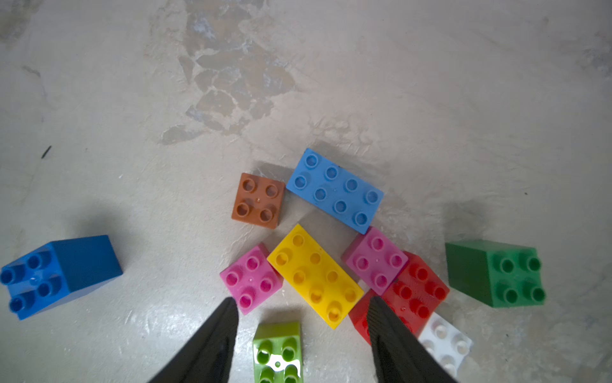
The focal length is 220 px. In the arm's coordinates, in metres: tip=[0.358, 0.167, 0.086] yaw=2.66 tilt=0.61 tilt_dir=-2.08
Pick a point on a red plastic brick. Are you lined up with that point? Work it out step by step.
Red plastic brick: pixel (417, 291)
Going straight down, the gripper lands at: (301, 281)
Gap right in the picture ≈ 0.081 m
Gap up in the picture ≈ -0.006 m
Picture right, in the arm's axes = (cos(yaw), sin(yaw)) = (cos(2.66), sin(2.66)) = (-0.886, 0.463)
Picture up, in the arm's axes = (-sin(yaw), cos(yaw)) = (-0.463, -0.886)
Move = gap right × picture right + gap up × picture up = 0.081 × (-0.886, 0.463) + (-0.006) × (-0.463, -0.886) = (-0.069, 0.043) m
New position = tip + move = (0.358, 0.167) + (-0.069, 0.043) = (0.289, 0.210) m
Length of the move = √((-0.069)² + 0.043²) = 0.081 m
Lined up (within 0.02 m)? 0.081 ≥ 0.02, so no
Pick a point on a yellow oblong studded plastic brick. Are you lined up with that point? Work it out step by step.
Yellow oblong studded plastic brick: pixel (314, 277)
Going straight down, the gripper lands at: (301, 281)
Gap right in the picture ≈ 0.009 m
Gap up in the picture ≈ 0.002 m
Picture right, in the arm's axes = (cos(yaw), sin(yaw)) = (cos(2.66), sin(2.66)) = (-0.886, 0.463)
Picture up, in the arm's axes = (-sin(yaw), cos(yaw)) = (-0.463, -0.886)
Move = gap right × picture right + gap up × picture up = 0.009 × (-0.886, 0.463) + 0.002 × (-0.463, -0.886) = (-0.009, 0.002) m
New position = tip + move = (0.358, 0.167) + (-0.009, 0.002) = (0.349, 0.169) m
Length of the move = √((-0.009)² + 0.002²) = 0.009 m
Lined up (within 0.02 m)? 0.009 < 0.02, so yes
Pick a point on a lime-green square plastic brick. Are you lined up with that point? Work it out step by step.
Lime-green square plastic brick: pixel (278, 351)
Going straight down, the gripper lands at: (301, 281)
Gap right in the picture ≈ -0.015 m
Gap up in the picture ≈ -0.043 m
Picture right, in the arm's axes = (cos(yaw), sin(yaw)) = (cos(2.66), sin(2.66)) = (-0.886, 0.463)
Picture up, in the arm's axes = (-sin(yaw), cos(yaw)) = (-0.463, -0.886)
Move = gap right × picture right + gap up × picture up = -0.015 × (-0.886, 0.463) + (-0.043) × (-0.463, -0.886) = (0.033, 0.031) m
New position = tip + move = (0.358, 0.167) + (0.033, 0.031) = (0.391, 0.198) m
Length of the move = √(0.033² + 0.031²) = 0.045 m
Lined up (within 0.02 m)? 0.045 ≥ 0.02, so no
